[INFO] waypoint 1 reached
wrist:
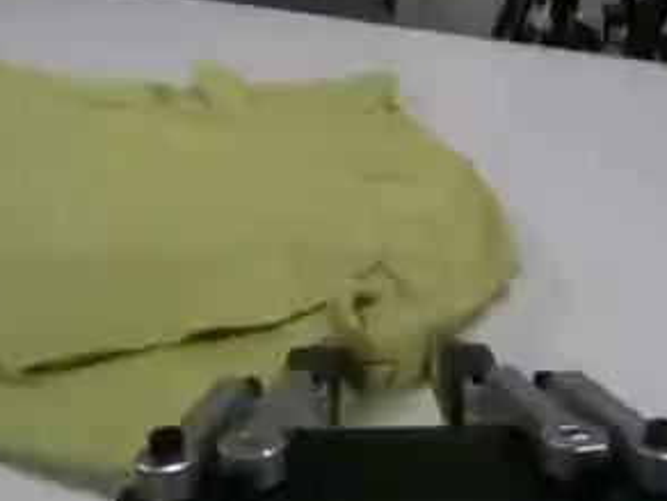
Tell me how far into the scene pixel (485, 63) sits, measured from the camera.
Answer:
The camera is 61 cm from pixel (485, 63).
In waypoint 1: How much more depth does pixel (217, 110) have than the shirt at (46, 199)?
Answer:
Depth difference is 10 cm.
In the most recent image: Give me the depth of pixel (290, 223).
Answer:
Roughly 39 cm.
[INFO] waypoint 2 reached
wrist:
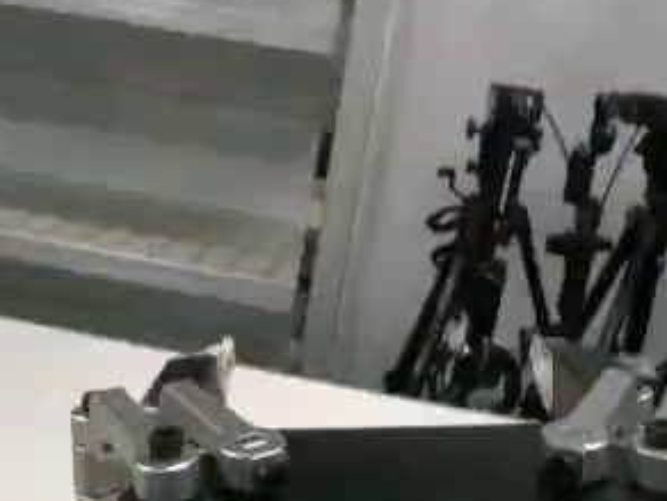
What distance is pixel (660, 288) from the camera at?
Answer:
That's 124 cm.
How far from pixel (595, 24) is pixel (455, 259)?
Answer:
approx 69 cm
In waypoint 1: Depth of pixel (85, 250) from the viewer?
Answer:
36 cm or so.
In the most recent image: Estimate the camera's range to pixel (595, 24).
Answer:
That's 147 cm.
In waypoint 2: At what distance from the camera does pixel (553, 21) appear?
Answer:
It's about 147 cm away.
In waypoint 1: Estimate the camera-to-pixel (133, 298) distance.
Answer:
The depth is 33 cm.
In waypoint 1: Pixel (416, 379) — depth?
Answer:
Somewhere near 30 cm.
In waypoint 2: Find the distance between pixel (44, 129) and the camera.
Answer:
Around 145 cm.
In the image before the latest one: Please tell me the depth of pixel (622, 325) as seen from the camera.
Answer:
Looks like 34 cm.
